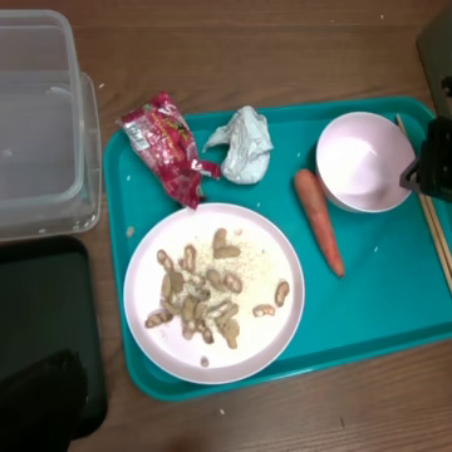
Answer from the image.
When passing the carrot over to the red wrapper, does the object travel leftward in the photo?

Yes

Scanning the photo from right to left, which object comes up first: the carrot or the red wrapper?

The carrot

